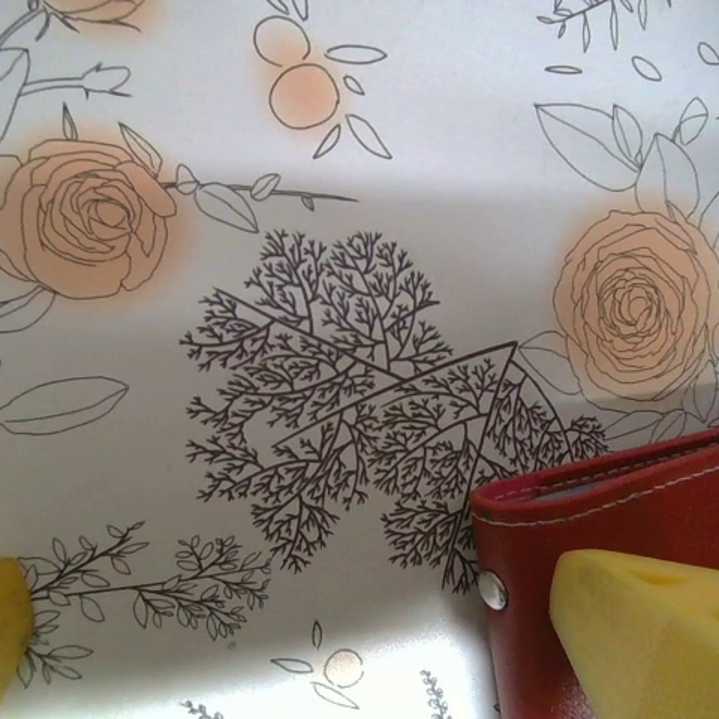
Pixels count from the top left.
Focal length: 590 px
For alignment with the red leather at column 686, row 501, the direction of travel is right.
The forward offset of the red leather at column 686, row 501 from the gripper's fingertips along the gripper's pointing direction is 0.010 m.
